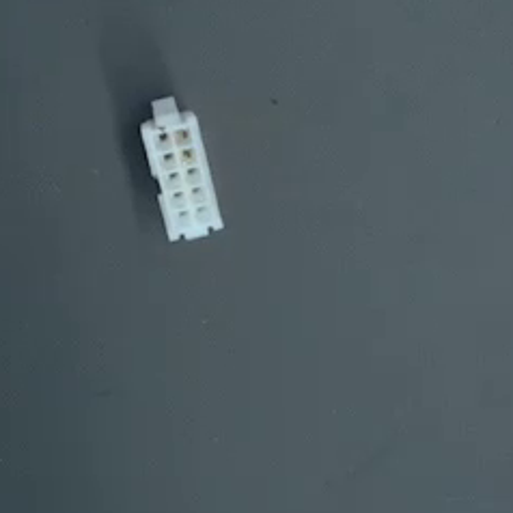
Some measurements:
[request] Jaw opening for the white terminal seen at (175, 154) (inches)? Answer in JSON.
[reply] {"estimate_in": 0.4}
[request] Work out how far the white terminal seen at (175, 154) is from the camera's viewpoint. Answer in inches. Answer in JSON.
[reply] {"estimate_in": 10.7}
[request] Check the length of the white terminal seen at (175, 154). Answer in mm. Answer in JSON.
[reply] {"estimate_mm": 31}
